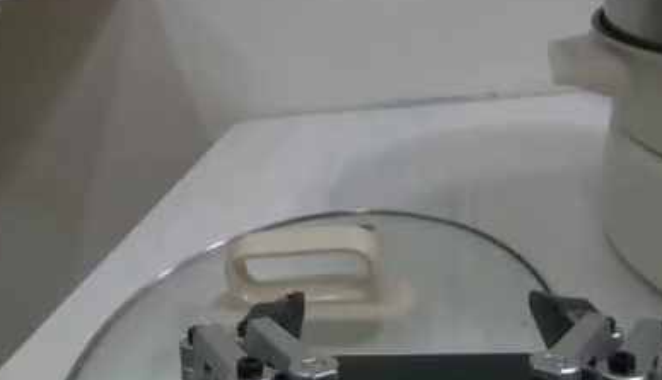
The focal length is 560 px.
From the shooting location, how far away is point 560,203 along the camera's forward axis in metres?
0.428

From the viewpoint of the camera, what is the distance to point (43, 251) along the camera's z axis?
0.893 meters

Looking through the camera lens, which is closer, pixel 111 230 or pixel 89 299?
pixel 89 299

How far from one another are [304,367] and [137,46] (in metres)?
0.656

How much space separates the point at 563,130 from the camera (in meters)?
0.554

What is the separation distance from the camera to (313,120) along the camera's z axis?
2.295 feet

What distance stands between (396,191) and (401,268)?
126 millimetres

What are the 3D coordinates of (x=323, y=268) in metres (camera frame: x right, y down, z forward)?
(-0.004, 0.046, 0.335)

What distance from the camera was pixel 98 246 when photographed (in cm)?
87.2

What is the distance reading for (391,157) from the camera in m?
0.560

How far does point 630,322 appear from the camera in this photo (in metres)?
0.300

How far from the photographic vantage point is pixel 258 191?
538mm

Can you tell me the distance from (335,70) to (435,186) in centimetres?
26.5

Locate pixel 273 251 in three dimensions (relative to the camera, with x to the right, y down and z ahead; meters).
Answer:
(-0.030, 0.033, 0.305)

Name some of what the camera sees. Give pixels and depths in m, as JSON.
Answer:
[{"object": "lid", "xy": [401, 253], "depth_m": 0.394}]

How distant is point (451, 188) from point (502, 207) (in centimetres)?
5.7

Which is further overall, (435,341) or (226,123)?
(226,123)

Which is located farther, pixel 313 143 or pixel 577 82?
pixel 313 143
